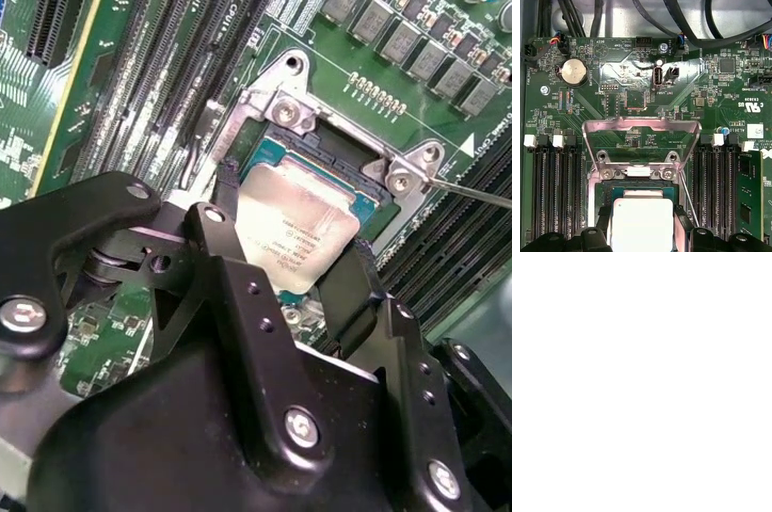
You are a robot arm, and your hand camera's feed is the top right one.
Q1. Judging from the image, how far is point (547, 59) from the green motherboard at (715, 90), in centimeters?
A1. 13.9 cm

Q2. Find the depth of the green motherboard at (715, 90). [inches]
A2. 6.8 in

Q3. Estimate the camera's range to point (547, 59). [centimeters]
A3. 16.2 cm

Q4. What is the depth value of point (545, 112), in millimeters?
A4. 160 mm

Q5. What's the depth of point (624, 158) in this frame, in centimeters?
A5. 16.3 cm

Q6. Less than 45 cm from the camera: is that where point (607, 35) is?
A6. Yes

